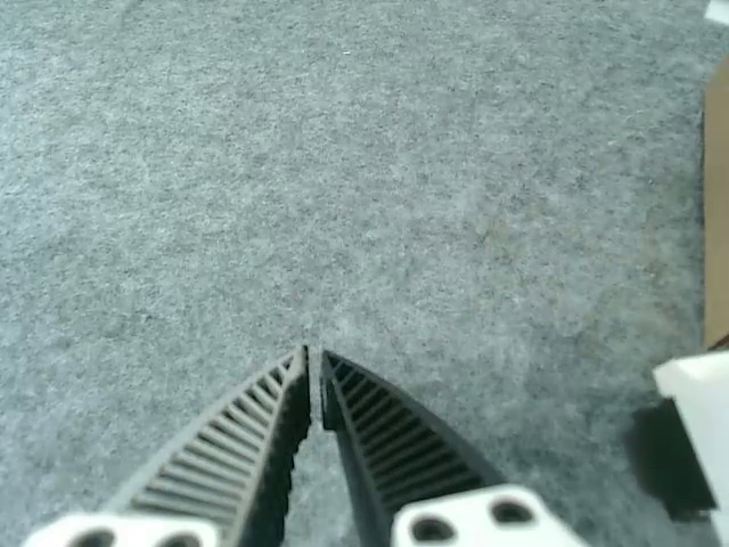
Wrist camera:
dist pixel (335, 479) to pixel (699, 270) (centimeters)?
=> 14.9 centimeters.
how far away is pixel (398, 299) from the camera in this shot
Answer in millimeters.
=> 188 millimeters.
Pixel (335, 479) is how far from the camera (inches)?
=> 6.3 inches.
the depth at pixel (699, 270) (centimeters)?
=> 18.7 centimeters.
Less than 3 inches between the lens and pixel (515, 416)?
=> No.
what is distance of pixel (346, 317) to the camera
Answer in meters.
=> 0.186 meters.
